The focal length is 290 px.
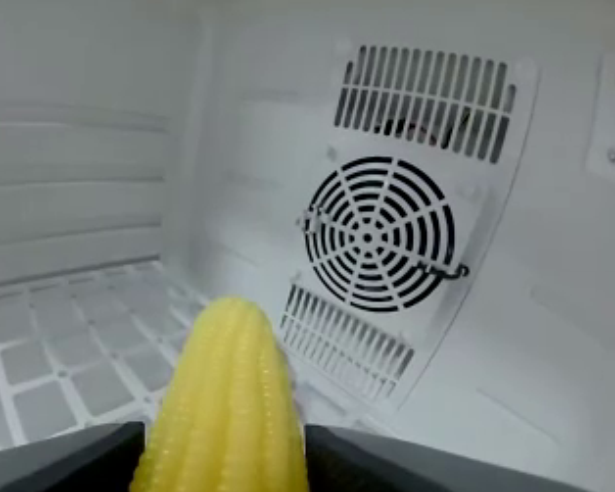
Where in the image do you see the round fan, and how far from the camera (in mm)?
[380,230], 175 mm

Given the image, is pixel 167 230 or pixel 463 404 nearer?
pixel 463 404

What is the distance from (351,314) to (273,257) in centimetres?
7.1

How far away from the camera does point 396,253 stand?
0.560 ft

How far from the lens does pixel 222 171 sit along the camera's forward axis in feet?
0.774

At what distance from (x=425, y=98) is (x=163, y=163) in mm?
195

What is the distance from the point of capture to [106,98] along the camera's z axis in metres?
0.166

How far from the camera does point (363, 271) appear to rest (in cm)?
18.0

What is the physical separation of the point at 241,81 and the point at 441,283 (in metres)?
0.199

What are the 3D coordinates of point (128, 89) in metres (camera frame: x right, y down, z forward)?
(-0.123, -0.119, 0.176)

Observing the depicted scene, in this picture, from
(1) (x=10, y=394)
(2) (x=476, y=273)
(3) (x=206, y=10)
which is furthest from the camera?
(3) (x=206, y=10)

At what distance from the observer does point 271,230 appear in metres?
0.217

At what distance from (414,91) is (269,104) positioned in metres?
0.100

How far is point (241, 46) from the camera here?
0.690 feet

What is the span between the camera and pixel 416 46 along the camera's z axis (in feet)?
0.505

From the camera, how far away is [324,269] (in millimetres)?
195

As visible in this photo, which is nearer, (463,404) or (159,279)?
(463,404)

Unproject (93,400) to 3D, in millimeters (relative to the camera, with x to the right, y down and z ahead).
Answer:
(-93, 70, 98)
